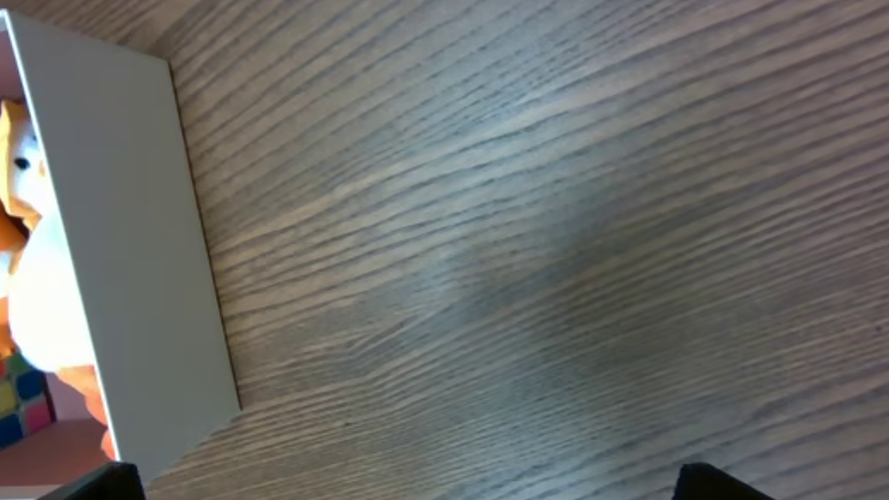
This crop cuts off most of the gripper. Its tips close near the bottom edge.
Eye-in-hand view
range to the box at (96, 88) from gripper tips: 218 mm
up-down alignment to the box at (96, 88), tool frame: up by 53 mm
